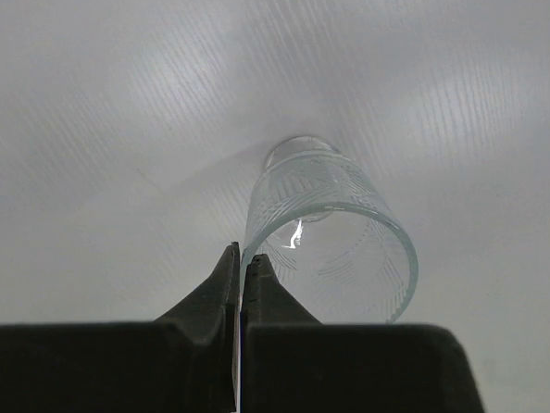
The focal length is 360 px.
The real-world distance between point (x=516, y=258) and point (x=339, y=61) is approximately 0.200 m.
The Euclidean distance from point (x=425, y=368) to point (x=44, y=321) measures 0.343 m.
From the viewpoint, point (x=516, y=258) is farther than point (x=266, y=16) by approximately 0.075 m.
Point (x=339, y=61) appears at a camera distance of 0.209 m.
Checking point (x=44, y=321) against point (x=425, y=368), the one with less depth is point (x=425, y=368).
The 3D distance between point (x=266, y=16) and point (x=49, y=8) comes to 0.117 m.
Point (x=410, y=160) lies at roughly 0.236 m from the camera.
